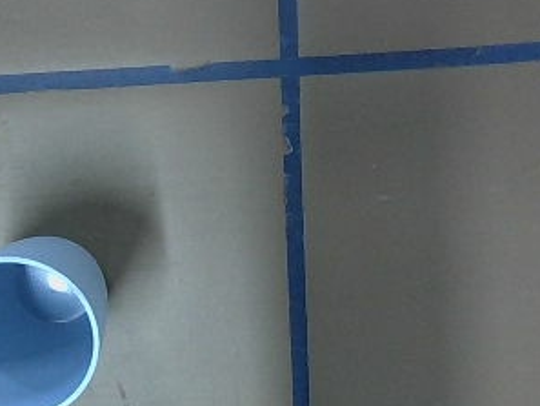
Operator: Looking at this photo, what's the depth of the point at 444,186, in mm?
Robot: 478
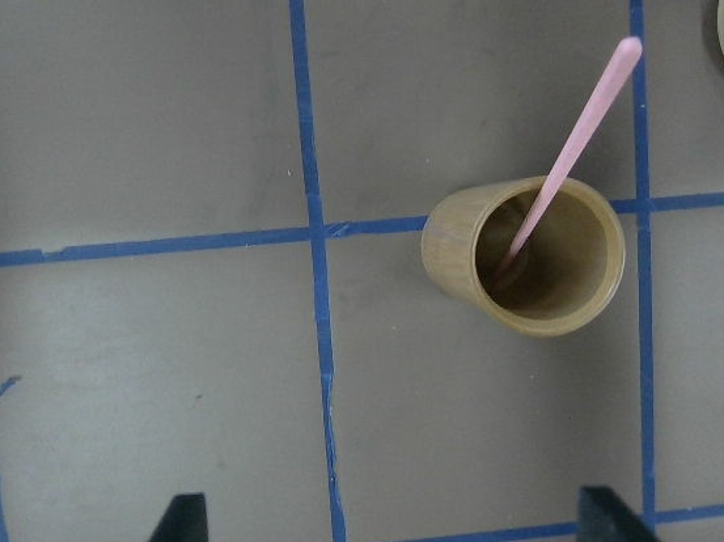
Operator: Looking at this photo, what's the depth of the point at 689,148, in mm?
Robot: 440
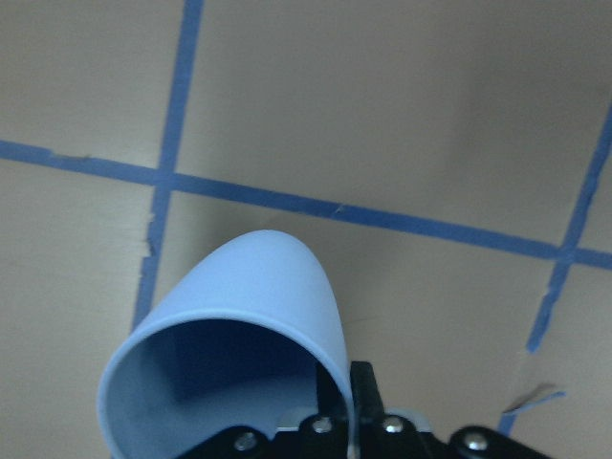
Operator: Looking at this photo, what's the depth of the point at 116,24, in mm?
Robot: 229
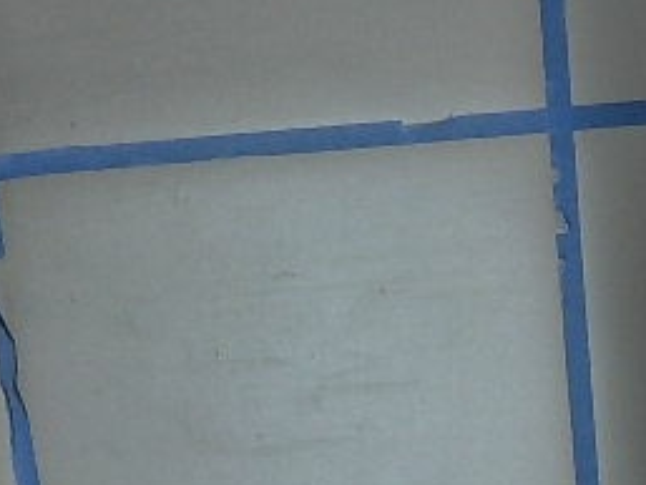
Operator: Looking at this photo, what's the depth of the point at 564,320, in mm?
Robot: 474
